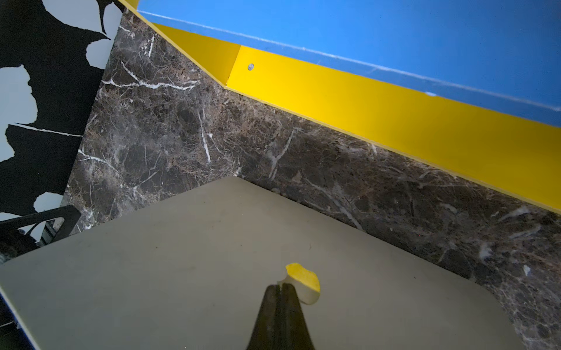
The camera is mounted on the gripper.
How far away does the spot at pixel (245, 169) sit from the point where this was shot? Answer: 29.2 cm.
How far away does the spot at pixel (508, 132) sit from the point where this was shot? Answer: 18.1 cm.
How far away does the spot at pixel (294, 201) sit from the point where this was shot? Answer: 25.4 cm.
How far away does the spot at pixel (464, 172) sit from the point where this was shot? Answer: 19.2 cm.
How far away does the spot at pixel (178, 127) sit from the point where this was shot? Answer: 34.7 cm.
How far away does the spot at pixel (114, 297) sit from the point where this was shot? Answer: 9.6 cm.
